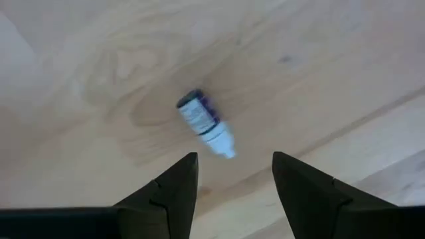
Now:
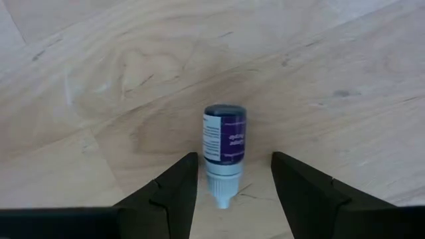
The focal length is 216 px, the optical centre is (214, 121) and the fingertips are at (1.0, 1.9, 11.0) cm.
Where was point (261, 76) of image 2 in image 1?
[222, 54]
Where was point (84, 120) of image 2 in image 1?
[90, 108]
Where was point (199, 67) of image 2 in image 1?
[174, 54]
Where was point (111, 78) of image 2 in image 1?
[107, 72]
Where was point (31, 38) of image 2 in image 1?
[40, 51]
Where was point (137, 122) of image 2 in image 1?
[133, 103]
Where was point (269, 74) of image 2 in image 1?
[228, 51]
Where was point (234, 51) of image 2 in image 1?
[198, 38]
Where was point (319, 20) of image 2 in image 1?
[257, 5]
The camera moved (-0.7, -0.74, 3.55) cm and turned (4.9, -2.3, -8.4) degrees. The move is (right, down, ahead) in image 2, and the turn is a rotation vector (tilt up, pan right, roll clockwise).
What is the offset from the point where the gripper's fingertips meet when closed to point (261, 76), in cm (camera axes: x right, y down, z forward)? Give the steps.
In image 1: (222, 54)
Lens distortion: small
Without the rotation = (222, 54) rotated by (-4.9, 2.3, 8.4) degrees = (239, 76)
Shift in x = 239 - 261 = -22 px
Pixels from centre = 239 - 214 = 25 px
Depth = (focal length * move right - pixels from centre * move ahead) / shift = (216 * (-0.7) - 25 * 3.55) / (-22) = (-151.2 - 88.75) / (-22) = -239.95 / (-22) = 10.9 cm
Right of the camera = (x - centre x) * depth / focal length = (261 - 214) * 10.9 / 216 = 2.4 cm
Down from the camera = (y - centre y) * depth / focal length = (76 - 121) * 10.9 / 216 = -2.3 cm
Offset = (right, down, depth) - fingertips = (2.4, -2.3, 10.9) - (1.0, 1.9, 11.0) = (1.4, -4.2, -0.1) cm
Between the fingers? no
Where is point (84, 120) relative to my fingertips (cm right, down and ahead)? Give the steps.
In image 1: (90, 108)
Lens distortion: small
Without the rotation = (90, 108) rotated by (-4.9, 2.3, 8.4) degrees = (104, 110)
Shift in x = 104 - 84 = 20 px
Pixels from centre = 104 - 214 = -110 px
Depth = (focal length * move right - pixels from centre * move ahead) / shift = (216 * (-0.7) - (-110) * 3.55) / 20 = (-151.2 - (-390.5)) / 20 = 239.3 / 20 = 12.0 cm
Right of the camera = (x - centre x) * depth / focal length = (84 - 214) * 12.0 / 216 = -7.2 cm
Down from the camera = (y - centre y) * depth / focal length = (120 - 121) * 12.0 / 216 = -0.1 cm
Offset = (right, down, depth) - fingertips = (-7.2, -0.1, 12.0) - (1.0, 1.9, 11.0) = (-8.2, -2.0, 1.0) cm
Between the fingers? no
